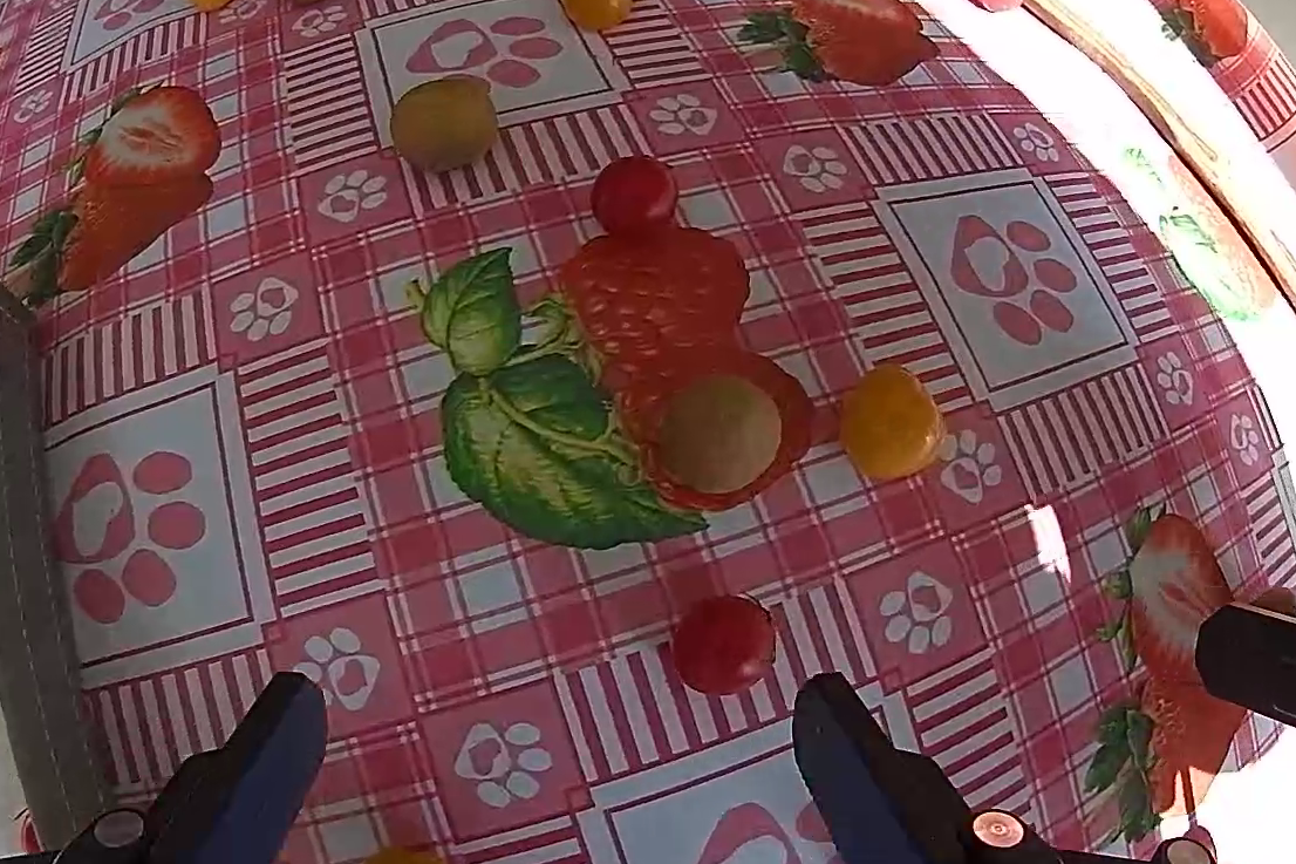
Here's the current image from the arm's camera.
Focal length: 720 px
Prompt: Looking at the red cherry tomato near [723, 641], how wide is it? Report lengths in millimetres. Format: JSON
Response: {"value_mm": 21}

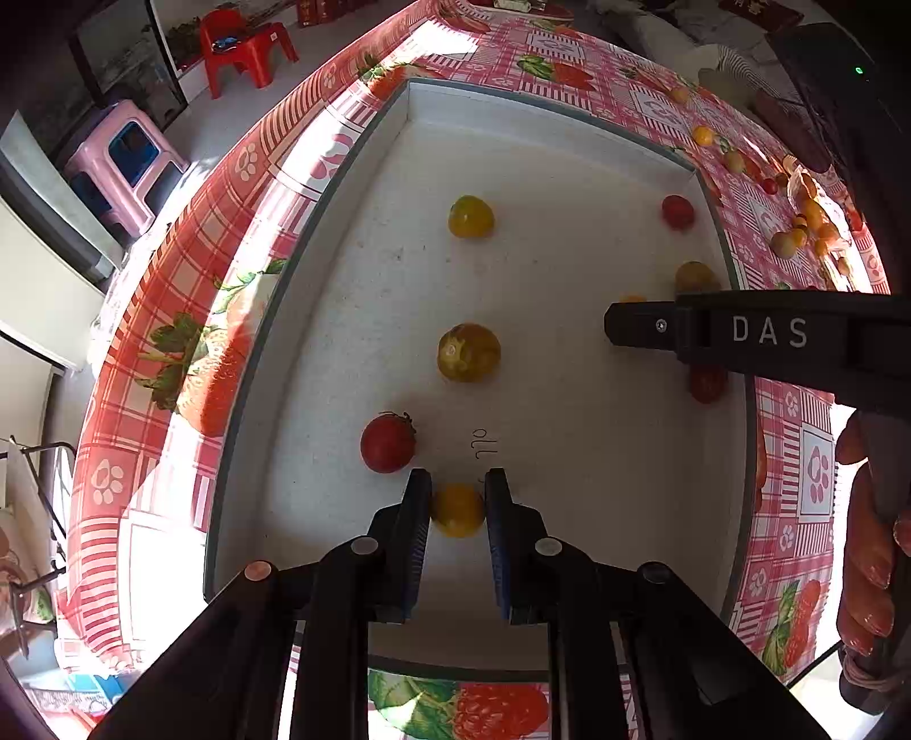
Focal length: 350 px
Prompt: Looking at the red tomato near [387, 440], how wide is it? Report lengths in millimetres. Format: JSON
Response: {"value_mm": 20}

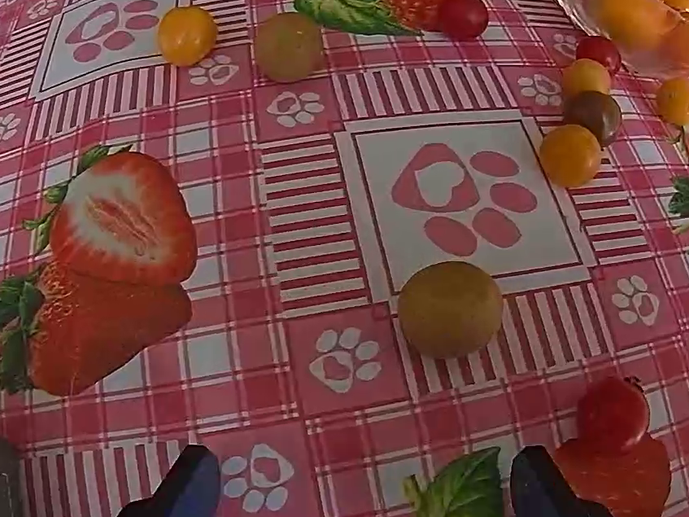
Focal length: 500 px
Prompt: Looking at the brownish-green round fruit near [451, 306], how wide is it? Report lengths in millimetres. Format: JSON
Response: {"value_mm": 27}

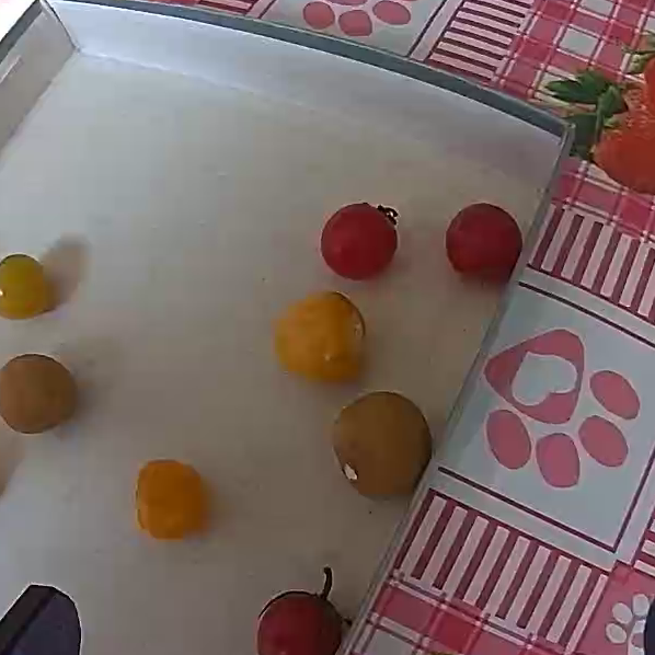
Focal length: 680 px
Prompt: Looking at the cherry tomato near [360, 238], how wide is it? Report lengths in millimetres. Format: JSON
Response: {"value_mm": 22}

